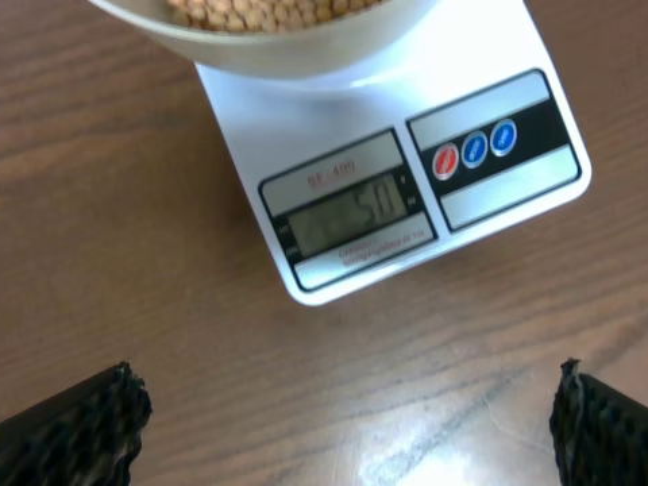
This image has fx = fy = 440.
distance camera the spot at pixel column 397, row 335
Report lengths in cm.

It's 21.0 centimetres away.

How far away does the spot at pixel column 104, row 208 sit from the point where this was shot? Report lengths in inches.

Around 9.0 inches.

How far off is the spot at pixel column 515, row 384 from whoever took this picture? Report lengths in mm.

Estimated at 202 millimetres.

